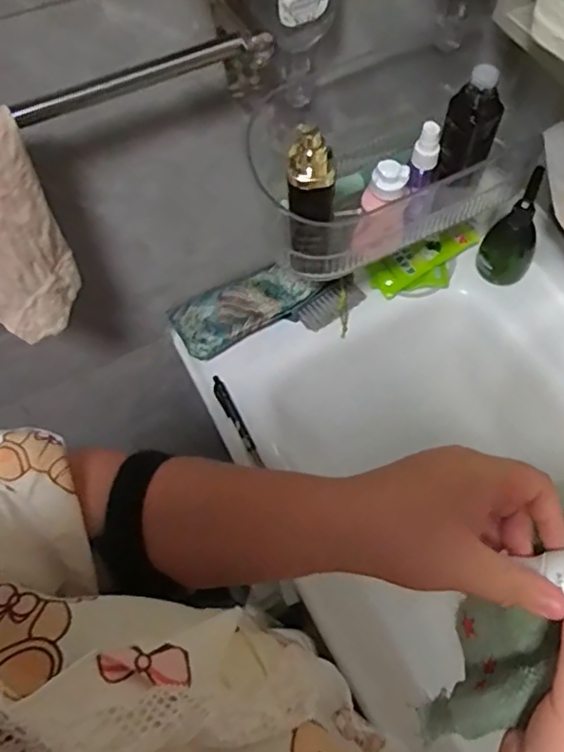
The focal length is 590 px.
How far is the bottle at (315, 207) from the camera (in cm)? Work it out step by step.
Edge pixels: (305, 123), (305, 273)
True size ≈ 13.2 cm
Apparent size = 273 - 123 = 150 px
Distance from the camera = focal length × true size / apparent size = 590 × 13.2 / 150 = 51.9 cm
